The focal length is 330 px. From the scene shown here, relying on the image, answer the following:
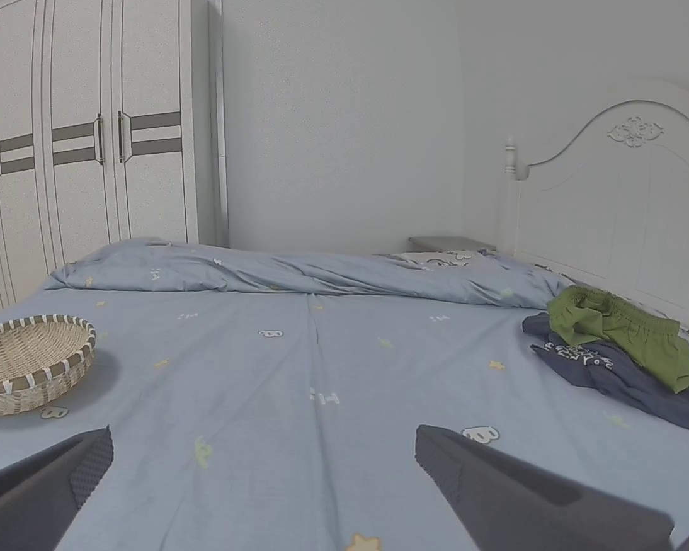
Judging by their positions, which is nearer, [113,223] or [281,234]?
[113,223]

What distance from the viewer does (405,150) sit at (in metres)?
2.025

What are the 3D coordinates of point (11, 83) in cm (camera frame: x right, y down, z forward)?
(-159.3, -100.3, 91.7)

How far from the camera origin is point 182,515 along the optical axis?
0.244 metres

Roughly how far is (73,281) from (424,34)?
7.796 ft

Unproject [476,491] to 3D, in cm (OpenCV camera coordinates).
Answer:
(3.6, 5.3, 7.4)

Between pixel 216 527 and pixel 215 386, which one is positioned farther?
pixel 215 386

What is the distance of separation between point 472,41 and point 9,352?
2559 mm

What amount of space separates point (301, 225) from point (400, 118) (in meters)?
0.924

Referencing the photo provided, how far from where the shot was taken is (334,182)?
1.973m

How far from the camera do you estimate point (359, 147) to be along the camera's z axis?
1.957 m

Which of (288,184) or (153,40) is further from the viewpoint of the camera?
(288,184)

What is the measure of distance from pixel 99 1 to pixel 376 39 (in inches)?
62.58

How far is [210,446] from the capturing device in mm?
342

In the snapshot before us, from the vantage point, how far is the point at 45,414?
30.7cm

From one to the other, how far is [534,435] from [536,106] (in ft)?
5.000

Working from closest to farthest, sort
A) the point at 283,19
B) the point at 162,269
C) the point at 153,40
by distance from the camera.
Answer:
the point at 162,269 < the point at 153,40 < the point at 283,19

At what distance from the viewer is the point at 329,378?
528 millimetres

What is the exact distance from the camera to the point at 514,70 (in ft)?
4.862

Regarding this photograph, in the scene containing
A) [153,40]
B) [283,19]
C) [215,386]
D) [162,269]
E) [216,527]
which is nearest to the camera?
[216,527]

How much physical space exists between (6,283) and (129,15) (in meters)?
1.559

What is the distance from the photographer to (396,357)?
2.008 ft

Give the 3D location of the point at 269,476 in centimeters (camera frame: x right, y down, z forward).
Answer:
(-7.2, 22.1, 31.8)
